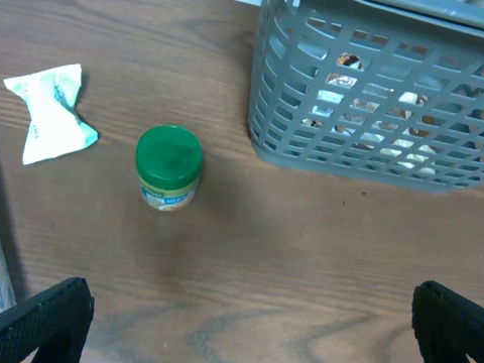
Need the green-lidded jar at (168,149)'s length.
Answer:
About 0.095 meters.
